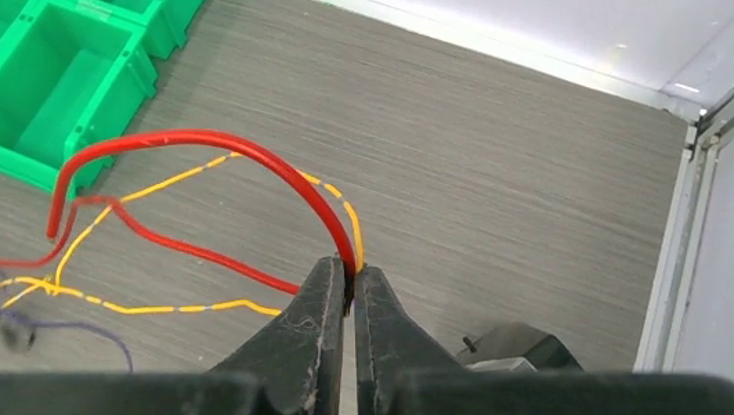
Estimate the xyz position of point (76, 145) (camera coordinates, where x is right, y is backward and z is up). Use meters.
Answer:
(-0.269, -0.548, 0.057)

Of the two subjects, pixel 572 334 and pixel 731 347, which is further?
pixel 572 334

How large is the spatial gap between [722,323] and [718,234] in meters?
0.101

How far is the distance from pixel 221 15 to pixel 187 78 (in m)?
0.090

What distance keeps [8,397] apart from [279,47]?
674 mm

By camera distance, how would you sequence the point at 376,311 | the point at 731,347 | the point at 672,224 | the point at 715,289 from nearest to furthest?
the point at 376,311 → the point at 731,347 → the point at 715,289 → the point at 672,224

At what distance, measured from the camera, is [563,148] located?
630 mm

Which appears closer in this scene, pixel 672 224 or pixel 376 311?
pixel 376 311

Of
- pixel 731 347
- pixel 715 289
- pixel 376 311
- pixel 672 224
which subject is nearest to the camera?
pixel 376 311

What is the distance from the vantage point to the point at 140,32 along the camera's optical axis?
1.927 ft

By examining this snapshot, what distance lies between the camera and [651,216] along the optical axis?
60.2cm

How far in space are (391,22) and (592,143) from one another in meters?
0.260

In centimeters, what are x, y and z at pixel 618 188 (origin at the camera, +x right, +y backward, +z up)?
(25.8, -61.3, 1.9)

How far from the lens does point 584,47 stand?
652mm

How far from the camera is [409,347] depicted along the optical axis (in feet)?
0.300

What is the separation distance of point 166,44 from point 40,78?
0.135 m

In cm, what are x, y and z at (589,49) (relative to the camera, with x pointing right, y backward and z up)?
(24.2, -65.0, 17.2)

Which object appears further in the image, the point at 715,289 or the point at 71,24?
the point at 71,24

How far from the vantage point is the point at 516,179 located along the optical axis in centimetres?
61.6

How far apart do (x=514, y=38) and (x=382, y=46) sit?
0.488ft

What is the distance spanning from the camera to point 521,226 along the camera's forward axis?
59.7 cm

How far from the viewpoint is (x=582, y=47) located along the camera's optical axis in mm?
653

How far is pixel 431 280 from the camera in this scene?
577 millimetres
